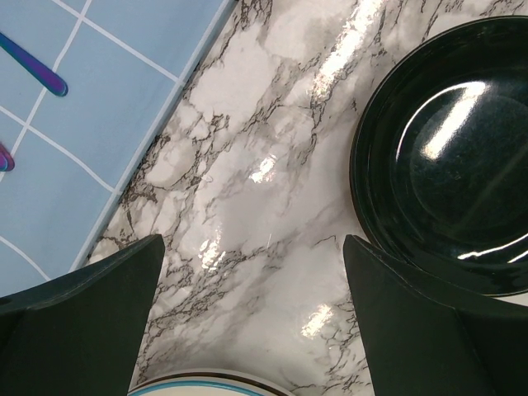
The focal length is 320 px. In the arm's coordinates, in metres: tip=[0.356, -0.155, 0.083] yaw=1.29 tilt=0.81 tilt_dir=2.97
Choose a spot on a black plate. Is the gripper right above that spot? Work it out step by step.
Black plate: at (439, 160)
Going straight down, the gripper lands at: (267, 223)
Error right in the picture ≈ 0.103 m
Error up in the picture ≈ 0.040 m
Picture right, in the arm's axes = (cos(yaw), sin(yaw)) = (cos(1.29), sin(1.29)) = (0.277, 0.961)
Picture up, in the arm's axes = (-sin(yaw), cos(yaw)) = (-0.961, 0.277)
Move = error right × picture right + error up × picture up = 0.103 × (0.277, 0.961) + 0.040 × (-0.961, 0.277) = (-0.010, 0.110) m
New position = tip + move = (0.356, -0.155) + (-0.010, 0.110) = (0.346, -0.045) m
Length of the move = √((-0.010)² + 0.110²) = 0.110 m
Lined up (within 0.02 m)? 0.110 ≥ 0.02, so no
